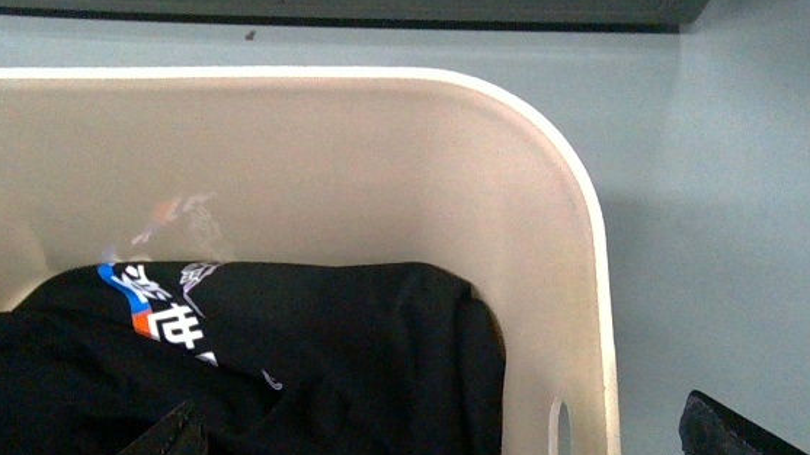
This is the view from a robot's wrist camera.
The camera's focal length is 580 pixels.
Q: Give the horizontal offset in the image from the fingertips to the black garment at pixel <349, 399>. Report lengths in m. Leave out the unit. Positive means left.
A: 0.024
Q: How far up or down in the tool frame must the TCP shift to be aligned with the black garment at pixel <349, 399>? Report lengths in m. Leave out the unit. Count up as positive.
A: -0.123
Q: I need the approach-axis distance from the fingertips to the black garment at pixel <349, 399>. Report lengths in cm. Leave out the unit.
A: 14.2
